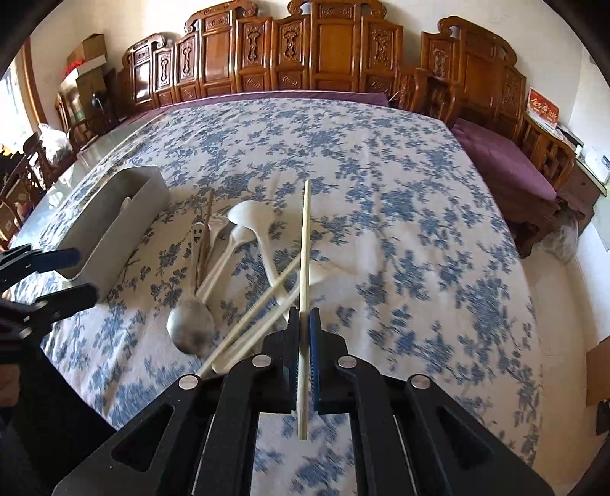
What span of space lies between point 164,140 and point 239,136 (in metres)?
0.230

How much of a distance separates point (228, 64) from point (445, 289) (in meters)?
1.536

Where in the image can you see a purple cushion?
(503, 160)

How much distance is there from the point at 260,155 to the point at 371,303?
30.3 centimetres

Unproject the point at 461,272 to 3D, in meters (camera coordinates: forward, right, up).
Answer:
(0.222, 0.178, -0.017)

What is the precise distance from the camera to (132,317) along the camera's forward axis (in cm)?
19.8

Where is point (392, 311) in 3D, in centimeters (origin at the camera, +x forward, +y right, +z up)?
(20.1, 8.1, -4.9)

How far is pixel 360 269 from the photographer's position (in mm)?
230

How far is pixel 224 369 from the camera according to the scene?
17.2cm

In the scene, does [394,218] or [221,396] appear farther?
[394,218]

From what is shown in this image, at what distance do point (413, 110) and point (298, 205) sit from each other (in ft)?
2.061

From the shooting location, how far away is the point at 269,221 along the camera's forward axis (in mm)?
246

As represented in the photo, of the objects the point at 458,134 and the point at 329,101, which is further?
the point at 458,134

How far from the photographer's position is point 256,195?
303 millimetres

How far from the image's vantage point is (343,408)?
0.215 ft

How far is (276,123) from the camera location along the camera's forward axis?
1.509 feet

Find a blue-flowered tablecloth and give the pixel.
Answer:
(381, 191)

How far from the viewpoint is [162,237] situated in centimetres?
26.5

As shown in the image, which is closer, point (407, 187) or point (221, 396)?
point (221, 396)
